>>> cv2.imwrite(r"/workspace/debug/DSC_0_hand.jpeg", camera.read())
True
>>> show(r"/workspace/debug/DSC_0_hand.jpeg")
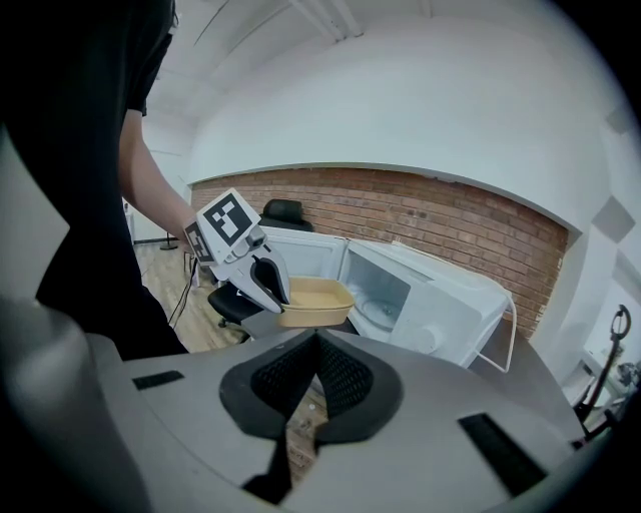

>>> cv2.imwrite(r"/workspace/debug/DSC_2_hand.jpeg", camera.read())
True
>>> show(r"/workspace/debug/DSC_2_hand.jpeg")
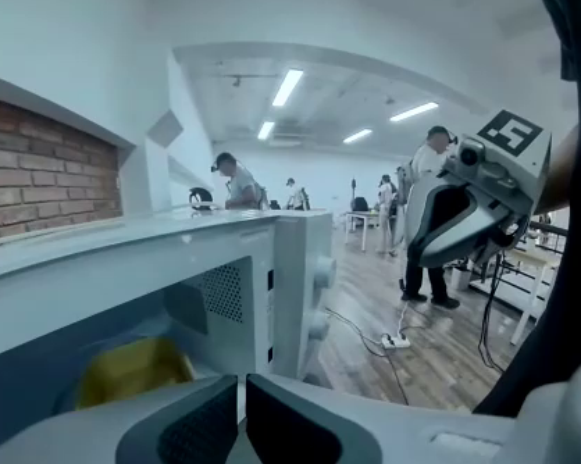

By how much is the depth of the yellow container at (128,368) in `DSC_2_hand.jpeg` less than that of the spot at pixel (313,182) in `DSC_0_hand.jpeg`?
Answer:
36.9 inches
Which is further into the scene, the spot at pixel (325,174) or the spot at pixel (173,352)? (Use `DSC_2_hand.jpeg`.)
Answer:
The spot at pixel (325,174)
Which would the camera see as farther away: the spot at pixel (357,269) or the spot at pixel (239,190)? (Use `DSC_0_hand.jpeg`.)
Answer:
The spot at pixel (239,190)
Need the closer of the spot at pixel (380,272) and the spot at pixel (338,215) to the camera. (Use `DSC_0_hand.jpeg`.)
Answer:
The spot at pixel (380,272)
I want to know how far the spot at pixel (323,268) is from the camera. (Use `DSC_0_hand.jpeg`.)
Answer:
20.9 inches
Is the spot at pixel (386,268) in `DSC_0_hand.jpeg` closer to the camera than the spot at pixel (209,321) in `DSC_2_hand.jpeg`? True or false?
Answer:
False
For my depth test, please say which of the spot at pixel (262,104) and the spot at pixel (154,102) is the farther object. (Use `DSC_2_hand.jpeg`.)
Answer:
The spot at pixel (262,104)
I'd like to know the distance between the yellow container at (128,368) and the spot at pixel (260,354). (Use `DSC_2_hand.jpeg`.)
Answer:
6.6 inches
